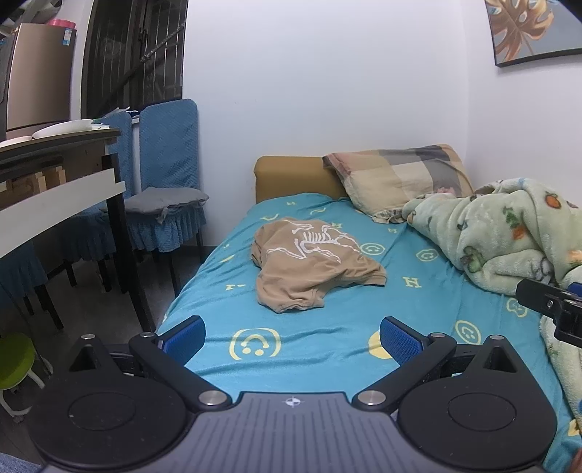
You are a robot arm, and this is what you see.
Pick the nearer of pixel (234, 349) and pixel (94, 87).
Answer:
Pixel (234, 349)
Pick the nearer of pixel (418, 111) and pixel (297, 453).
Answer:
Pixel (297, 453)
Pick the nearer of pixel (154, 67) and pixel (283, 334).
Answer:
Pixel (283, 334)
